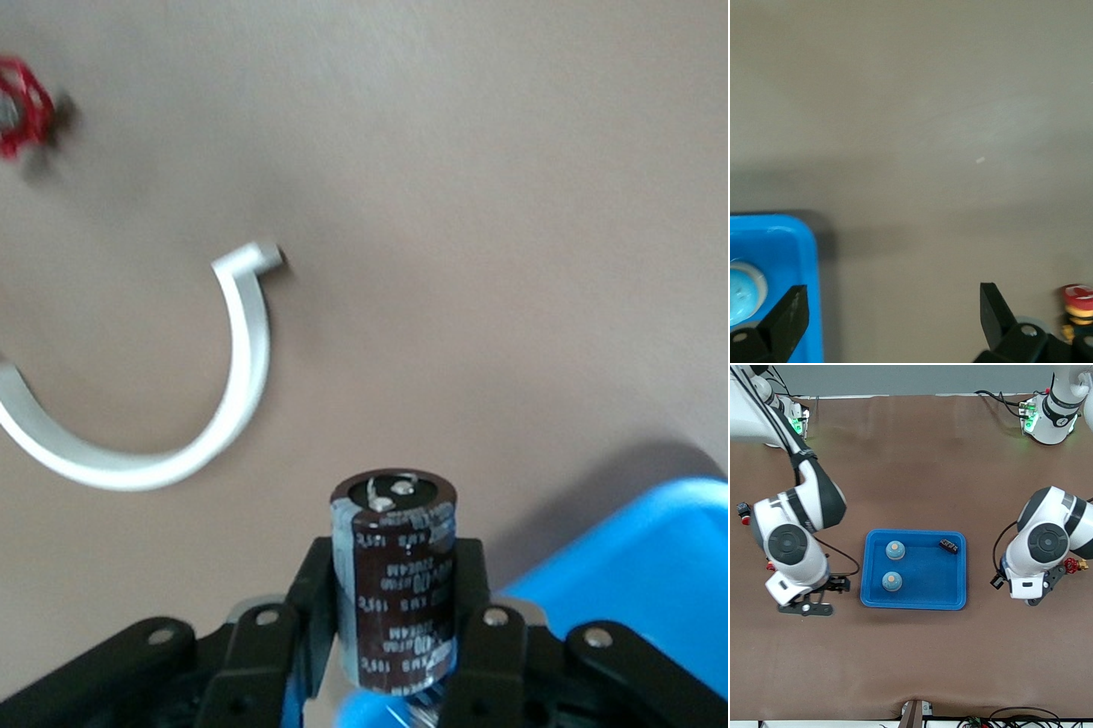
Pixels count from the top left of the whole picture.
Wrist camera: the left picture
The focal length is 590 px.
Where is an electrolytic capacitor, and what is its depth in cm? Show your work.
Position in the image: (393, 531)
Endpoints: (393, 470), (393, 693)
Apparent size = 693 - 470 = 223 px
True size ≈ 5.1 cm
Depth = focal length × true size / apparent size = 590 × 5.1 / 223 = 13.5 cm
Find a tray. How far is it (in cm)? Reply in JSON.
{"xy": [701, 583], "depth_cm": 30.7}
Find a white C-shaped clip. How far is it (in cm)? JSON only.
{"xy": [141, 470], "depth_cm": 30.9}
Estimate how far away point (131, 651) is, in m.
0.105
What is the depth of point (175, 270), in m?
0.311
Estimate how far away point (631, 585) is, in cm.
31.2
